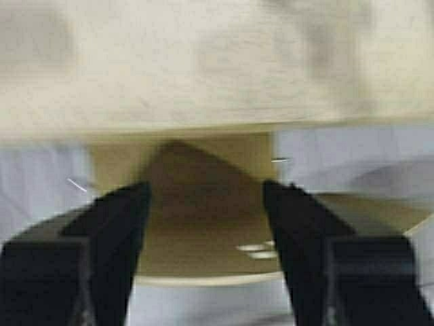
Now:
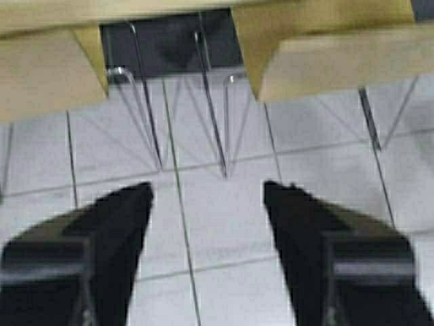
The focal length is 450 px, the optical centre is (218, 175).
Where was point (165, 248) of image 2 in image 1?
out of view
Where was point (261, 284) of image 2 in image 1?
out of view
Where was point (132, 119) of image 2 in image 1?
out of view
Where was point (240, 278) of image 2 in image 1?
out of view
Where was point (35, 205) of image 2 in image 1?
out of view
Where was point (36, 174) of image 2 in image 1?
out of view
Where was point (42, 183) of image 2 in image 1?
out of view
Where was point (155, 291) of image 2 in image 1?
out of view
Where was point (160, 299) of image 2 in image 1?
out of view
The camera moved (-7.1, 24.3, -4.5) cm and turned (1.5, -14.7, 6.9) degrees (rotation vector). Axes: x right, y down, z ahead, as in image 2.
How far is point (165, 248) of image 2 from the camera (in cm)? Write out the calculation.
Same point in image 1: out of view, so can't triangulate
Estimated depth ≈ 119.3 cm
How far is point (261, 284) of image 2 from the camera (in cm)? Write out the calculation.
Same point in image 1: out of view, so can't triangulate
Estimated depth ≈ 118.2 cm
